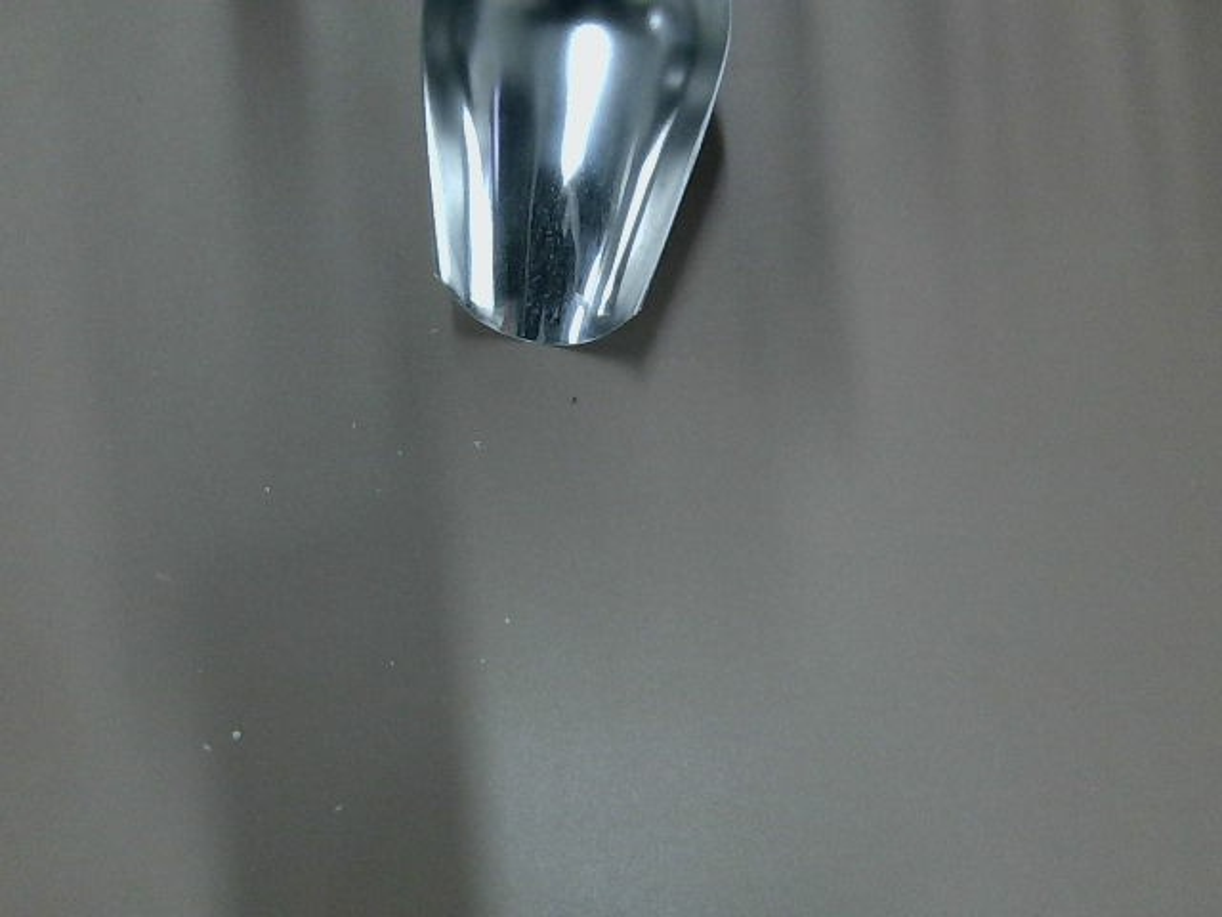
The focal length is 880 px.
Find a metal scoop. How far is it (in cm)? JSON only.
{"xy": [548, 239], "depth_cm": 29.4}
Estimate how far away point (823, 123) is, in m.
0.32
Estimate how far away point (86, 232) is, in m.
0.31
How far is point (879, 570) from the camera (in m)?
0.32
